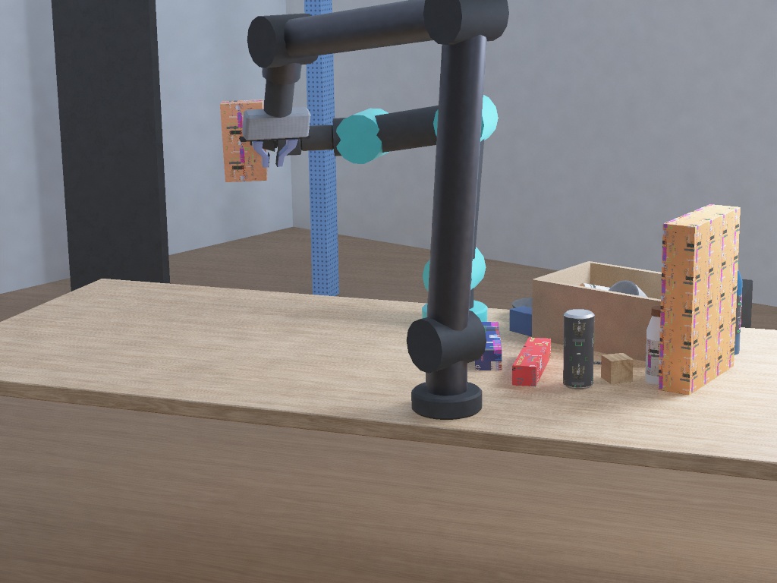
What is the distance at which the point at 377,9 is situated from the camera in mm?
2475

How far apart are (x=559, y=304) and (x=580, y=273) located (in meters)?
0.163

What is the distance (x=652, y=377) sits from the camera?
267.9cm

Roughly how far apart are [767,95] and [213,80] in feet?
8.064

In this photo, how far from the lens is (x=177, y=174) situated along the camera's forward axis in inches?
258.28

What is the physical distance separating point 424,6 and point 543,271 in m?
3.878

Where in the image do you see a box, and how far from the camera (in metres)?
(698, 297), 2.595 metres

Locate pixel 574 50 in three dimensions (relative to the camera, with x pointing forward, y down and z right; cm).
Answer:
(593.4, -94.5, 72.8)

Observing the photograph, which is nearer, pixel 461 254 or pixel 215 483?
pixel 461 254

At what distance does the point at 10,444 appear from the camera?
4.233 meters

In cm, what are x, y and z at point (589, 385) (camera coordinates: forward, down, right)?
(266.0, 16.5, 35.4)

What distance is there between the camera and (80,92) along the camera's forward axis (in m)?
5.682

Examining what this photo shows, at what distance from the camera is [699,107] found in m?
5.621

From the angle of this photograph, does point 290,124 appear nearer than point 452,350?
No

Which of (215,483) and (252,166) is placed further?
(215,483)

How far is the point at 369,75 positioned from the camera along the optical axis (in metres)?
6.657

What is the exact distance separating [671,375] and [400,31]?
76.0 centimetres

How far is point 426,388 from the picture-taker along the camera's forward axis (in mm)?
2553

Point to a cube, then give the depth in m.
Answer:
[617,368], 2.681 m
